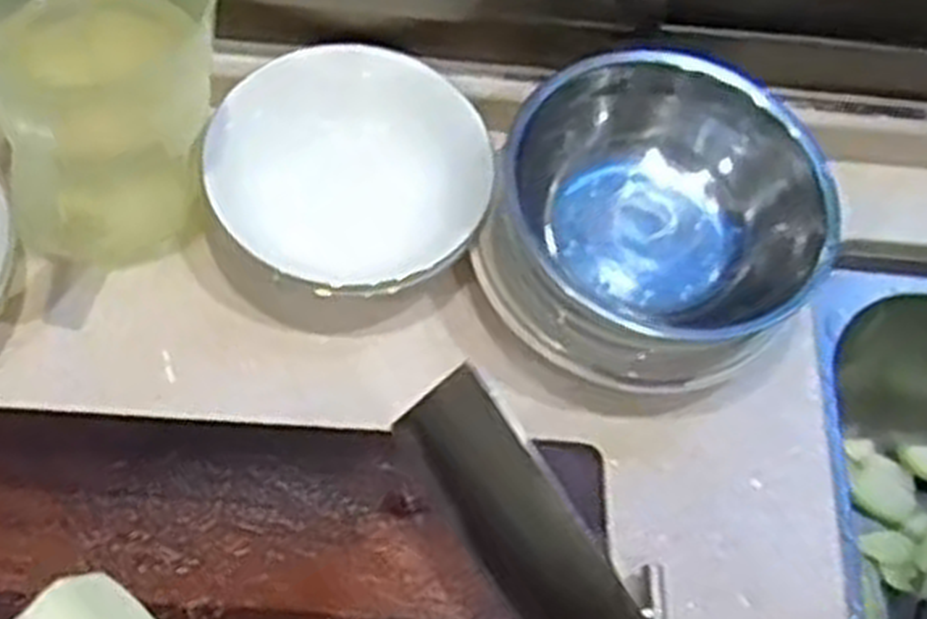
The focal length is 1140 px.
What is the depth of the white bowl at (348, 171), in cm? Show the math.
Endpoints: (201, 169), (495, 169)
True size ≈ 18.4 cm
Apparent size = 495 − 201 = 294 px
Distance from the camera = focal length × true size ÷ apparent size = 1140 × 18.4 ÷ 294 = 71.3 cm
